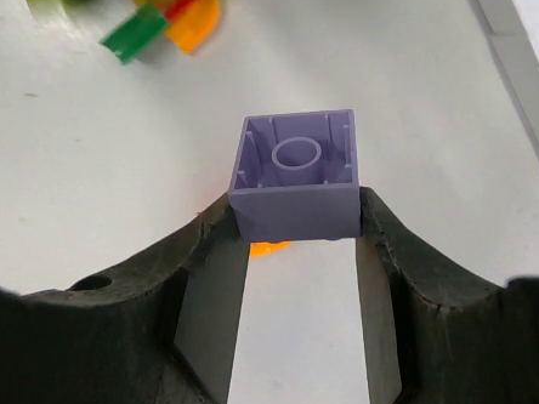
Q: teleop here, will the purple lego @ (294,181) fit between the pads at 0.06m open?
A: Yes.
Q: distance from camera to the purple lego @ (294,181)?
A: Roughly 0.120m from the viewpoint.
